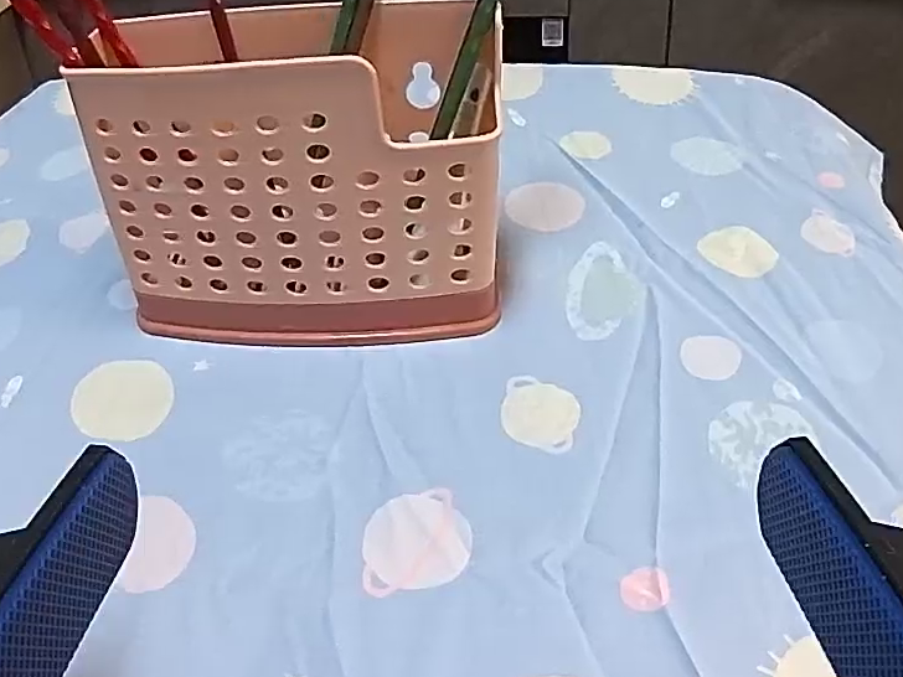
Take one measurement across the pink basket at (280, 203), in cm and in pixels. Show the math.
True size ~ 15.8 cm
Opposite edges: (279, 7), (296, 344)
Size in pixels = sqrt((296 - 279)**2 + (344 - 7)**2) = 337 px
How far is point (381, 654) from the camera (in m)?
0.238
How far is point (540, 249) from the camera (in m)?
0.412
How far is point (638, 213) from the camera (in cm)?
43.4
